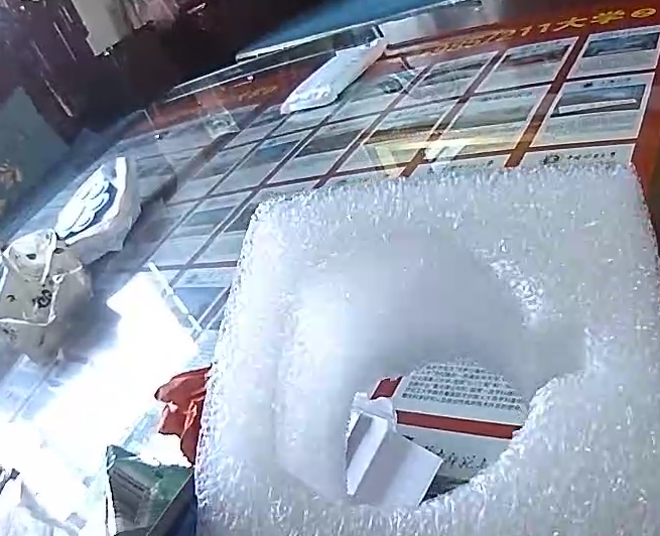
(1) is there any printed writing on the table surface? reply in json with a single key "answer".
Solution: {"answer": "yes"}
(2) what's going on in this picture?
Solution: a big piece of white foam with a hole in it sits on a table covered with a printed sheet of pictures and chinese text, with a few other small items around it.
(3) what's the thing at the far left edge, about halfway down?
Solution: it's a pale cloth-like pouch or bag with dark markings on it.
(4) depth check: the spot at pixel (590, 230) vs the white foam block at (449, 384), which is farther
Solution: the white foam block at (449, 384)
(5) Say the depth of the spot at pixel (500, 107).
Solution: 45.3cm
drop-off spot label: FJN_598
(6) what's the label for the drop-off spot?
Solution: the drop-off spot's label is FJN_598.
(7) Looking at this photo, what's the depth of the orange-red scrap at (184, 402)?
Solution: 26.7cm
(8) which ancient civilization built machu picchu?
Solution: the inca
